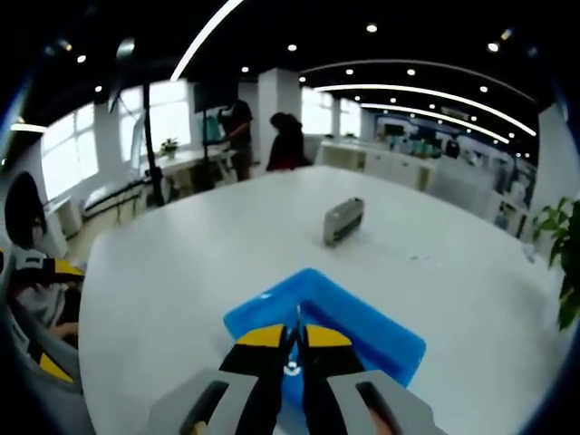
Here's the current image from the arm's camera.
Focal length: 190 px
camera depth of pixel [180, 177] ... 2.45 m
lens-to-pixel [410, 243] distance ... 0.37 m
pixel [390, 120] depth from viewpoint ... 4.45 m
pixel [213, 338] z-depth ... 0.19 m
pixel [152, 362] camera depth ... 0.14 m
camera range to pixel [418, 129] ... 3.56 m
